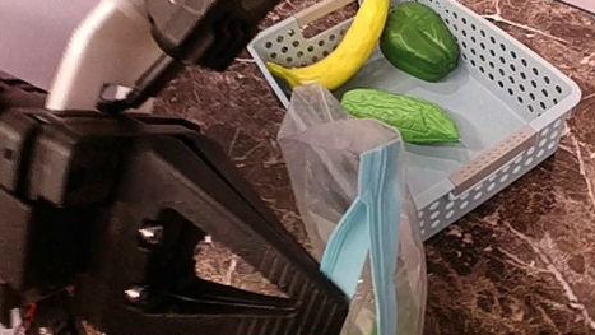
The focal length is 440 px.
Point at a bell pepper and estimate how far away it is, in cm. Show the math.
Location: (421, 38)
Edge pixels: (386, 24), (458, 60)
Apparent size = √((458 - 386)² + (60 - 24)²) = 80 px
Physical size ≈ 8.6 cm
Distance = focal length × physical size / apparent size = 440 × 8.6 / 80 = 47.3 cm
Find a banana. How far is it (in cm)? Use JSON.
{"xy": [356, 51], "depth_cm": 44.3}
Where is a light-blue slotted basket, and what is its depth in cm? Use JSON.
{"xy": [539, 85], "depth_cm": 35.9}
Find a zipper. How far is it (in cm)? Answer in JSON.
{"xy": [381, 219], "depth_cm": 12.0}
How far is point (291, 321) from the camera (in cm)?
12.7
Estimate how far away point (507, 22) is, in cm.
50.7
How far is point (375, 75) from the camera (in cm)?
49.6
